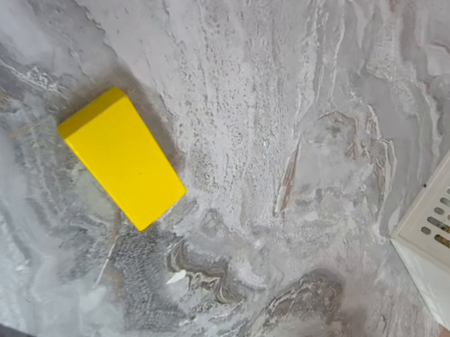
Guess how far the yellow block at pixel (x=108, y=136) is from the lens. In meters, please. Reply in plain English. From where the picture was taken, the yellow block at pixel (x=108, y=136) is about 0.163 m away.
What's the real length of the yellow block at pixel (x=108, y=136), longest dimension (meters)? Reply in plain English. Along its longest axis, the yellow block at pixel (x=108, y=136) measures 0.061 m.
